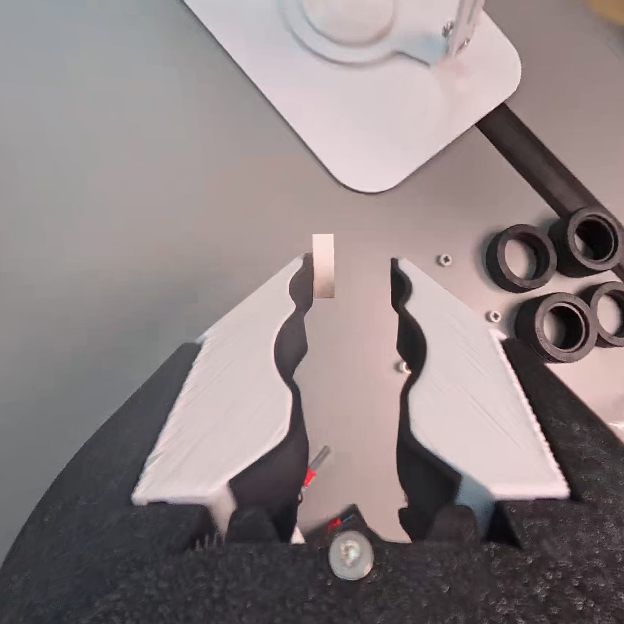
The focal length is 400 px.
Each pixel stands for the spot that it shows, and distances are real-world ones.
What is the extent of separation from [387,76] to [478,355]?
23.9cm

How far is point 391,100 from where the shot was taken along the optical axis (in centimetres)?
25.4

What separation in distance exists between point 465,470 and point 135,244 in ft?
0.734

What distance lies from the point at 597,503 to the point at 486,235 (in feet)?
0.725

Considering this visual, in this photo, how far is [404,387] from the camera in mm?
228

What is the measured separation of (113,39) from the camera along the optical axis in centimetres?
25.3

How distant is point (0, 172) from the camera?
0.239 m

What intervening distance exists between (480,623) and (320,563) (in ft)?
0.065

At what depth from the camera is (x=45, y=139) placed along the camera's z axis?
24.3 centimetres

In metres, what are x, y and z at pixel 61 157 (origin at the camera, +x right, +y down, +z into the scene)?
(-0.140, -0.089, 0.242)

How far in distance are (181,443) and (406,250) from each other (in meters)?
0.202

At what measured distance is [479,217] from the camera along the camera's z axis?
25.2 cm

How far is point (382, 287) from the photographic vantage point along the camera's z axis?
24.3 centimetres

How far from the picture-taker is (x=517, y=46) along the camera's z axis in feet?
0.882

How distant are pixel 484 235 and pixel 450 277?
1.51 inches

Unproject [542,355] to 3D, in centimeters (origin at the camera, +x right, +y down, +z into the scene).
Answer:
(14.0, 2.6, 22.7)

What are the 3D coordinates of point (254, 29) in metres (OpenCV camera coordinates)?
(-0.035, -0.182, 0.255)

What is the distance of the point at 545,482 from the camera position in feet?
0.202
